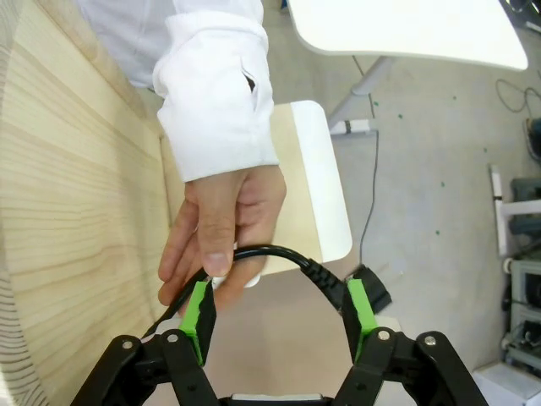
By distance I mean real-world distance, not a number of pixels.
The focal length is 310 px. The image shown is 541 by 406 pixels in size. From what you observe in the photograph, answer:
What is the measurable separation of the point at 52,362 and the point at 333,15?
0.559 meters

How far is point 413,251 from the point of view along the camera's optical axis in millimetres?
1383

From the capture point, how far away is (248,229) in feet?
0.772

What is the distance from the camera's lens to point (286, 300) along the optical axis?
39.9cm

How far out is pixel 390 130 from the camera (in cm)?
141.8

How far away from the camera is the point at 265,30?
1375mm

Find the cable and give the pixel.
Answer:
(279, 254)

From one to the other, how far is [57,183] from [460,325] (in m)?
1.807

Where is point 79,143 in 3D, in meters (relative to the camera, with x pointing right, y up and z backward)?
(-0.106, 0.036, -0.141)

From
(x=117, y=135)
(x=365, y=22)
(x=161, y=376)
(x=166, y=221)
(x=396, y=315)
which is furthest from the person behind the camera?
(x=396, y=315)

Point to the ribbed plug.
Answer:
[325,280]

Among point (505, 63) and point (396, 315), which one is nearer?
point (505, 63)

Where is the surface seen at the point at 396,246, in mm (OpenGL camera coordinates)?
(575, -176, -1374)

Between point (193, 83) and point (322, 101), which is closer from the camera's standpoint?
point (193, 83)

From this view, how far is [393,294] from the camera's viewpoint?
1.355 metres

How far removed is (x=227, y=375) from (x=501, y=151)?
1928 mm

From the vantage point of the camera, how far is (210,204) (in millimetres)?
205

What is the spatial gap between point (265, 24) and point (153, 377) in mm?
1633

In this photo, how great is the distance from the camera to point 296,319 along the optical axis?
0.400 meters
